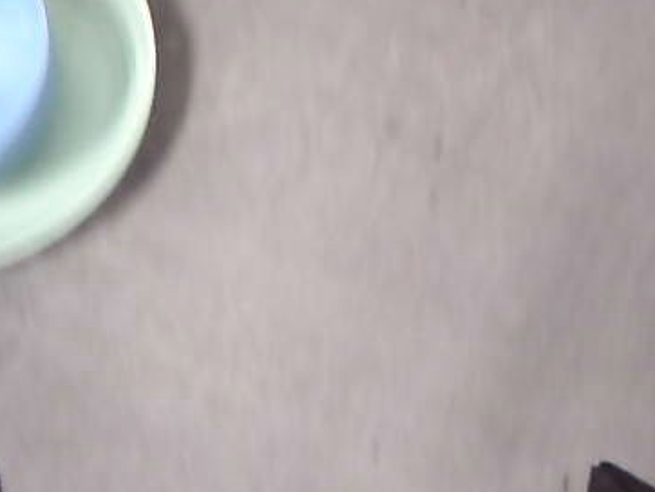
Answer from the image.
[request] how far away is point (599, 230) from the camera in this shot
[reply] Approximately 15.0 inches.
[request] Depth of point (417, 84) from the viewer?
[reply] Depth: 16.0 inches.
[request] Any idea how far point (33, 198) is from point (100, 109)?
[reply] Roughly 2.2 inches.
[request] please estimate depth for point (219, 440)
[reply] 14.1 inches from the camera.
